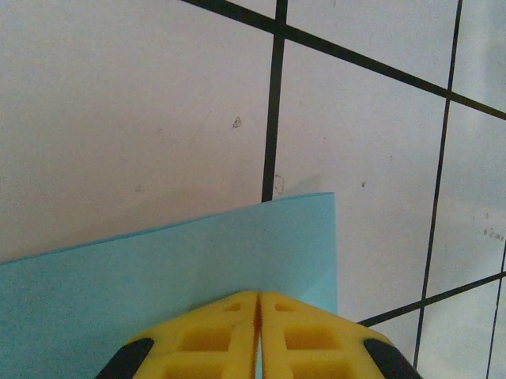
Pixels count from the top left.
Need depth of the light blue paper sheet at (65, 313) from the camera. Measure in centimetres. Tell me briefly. Looks like 7 cm.
